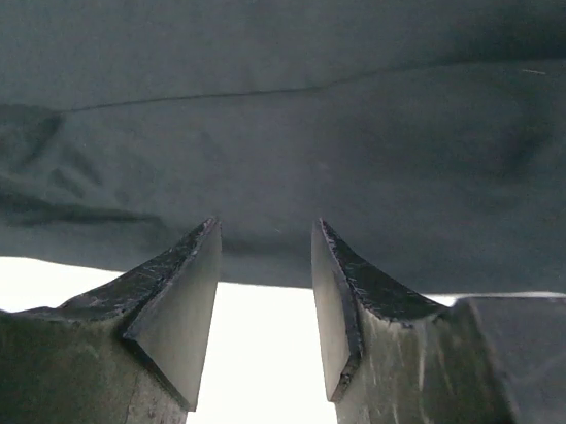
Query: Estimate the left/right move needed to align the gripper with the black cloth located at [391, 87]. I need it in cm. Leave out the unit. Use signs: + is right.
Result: 5.9
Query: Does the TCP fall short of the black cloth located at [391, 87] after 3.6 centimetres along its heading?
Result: Yes
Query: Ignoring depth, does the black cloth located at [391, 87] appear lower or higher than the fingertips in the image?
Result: Higher
